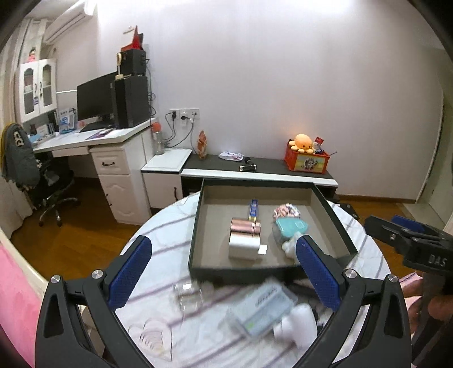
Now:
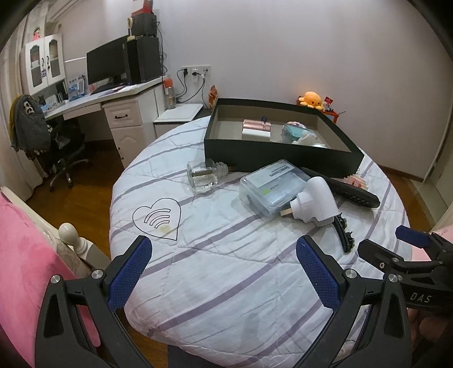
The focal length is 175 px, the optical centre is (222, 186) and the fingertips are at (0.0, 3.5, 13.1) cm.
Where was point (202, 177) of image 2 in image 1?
[189, 297]
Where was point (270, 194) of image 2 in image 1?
[255, 325]
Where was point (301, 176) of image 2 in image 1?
[289, 296]
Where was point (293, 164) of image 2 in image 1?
[281, 281]
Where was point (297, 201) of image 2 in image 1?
[280, 328]
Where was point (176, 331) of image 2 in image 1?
out of view
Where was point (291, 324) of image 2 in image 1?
out of view
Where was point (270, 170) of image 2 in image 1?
[256, 297]
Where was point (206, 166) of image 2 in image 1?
[192, 286]
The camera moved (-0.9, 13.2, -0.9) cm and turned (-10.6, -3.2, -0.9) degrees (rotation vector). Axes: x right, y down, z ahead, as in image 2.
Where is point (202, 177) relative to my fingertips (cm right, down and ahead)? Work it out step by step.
In image 1: (189, 297)
Lens distortion: too large to triangulate
Depth ~ 25.1 cm
Right of the camera = (x - centre x) * depth / focal length = (202 - 222) * 25.1 / 175 = -2.9 cm
Down from the camera = (y - centre y) * depth / focal length = (177 - 186) * 25.1 / 175 = -1.3 cm
From the fingertips = (right, down, depth) - fingertips = (-2.9, -1.3, 25.1) - (0.0, 3.5, 13.1) = (-2.9, -4.8, 12.0) cm
Is that point where the fingertips would close? no
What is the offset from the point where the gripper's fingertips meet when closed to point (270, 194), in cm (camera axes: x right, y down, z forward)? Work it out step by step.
In image 1: (255, 325)
Lens distortion: too large to triangulate
Depth ~ 20.1 cm
Right of the camera ~ 5.7 cm
Down from the camera ~ 0.9 cm
From the fingertips = (right, down, depth) - fingertips = (5.7, 0.9, 20.1) - (0.0, 3.5, 13.1) = (5.7, -2.6, 7.0) cm
Is that point where the fingertips would close? no
